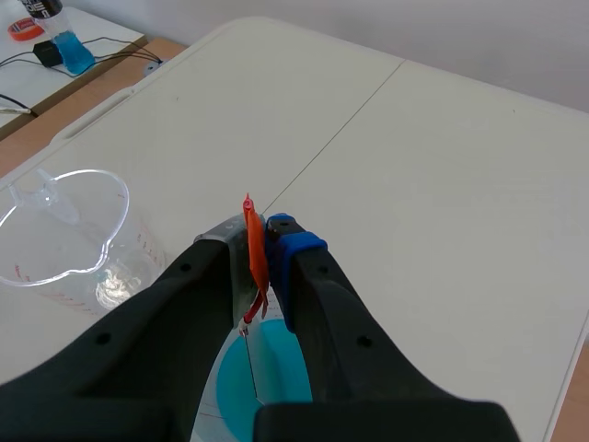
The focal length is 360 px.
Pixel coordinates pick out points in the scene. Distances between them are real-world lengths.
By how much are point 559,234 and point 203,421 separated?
0.314 m

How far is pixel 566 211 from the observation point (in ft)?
1.013

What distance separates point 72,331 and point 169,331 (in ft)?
0.896

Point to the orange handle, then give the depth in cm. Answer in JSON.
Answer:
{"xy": [254, 257], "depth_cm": 11.1}

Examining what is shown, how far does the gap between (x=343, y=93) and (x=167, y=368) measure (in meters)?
0.394

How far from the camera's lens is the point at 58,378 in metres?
0.054

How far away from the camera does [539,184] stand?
1.070ft

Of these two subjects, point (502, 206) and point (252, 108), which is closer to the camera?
point (502, 206)

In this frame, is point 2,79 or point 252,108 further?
point 2,79

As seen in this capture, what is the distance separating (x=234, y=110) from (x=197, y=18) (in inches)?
21.33

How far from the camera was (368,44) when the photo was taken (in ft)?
2.010

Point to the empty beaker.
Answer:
[63, 230]

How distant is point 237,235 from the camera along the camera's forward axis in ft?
0.362

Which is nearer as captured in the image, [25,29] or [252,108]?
[252,108]

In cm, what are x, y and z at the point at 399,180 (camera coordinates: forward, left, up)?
(34.3, -9.5, 3.7)

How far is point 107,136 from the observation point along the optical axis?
1.339 feet

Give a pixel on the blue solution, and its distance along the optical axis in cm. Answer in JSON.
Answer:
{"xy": [231, 389], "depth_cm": 22.9}

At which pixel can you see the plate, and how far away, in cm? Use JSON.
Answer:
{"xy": [264, 367], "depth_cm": 23.6}

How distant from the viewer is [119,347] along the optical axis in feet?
0.202

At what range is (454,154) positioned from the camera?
354mm

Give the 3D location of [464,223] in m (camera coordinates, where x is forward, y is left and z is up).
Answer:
(0.312, -0.143, -0.004)
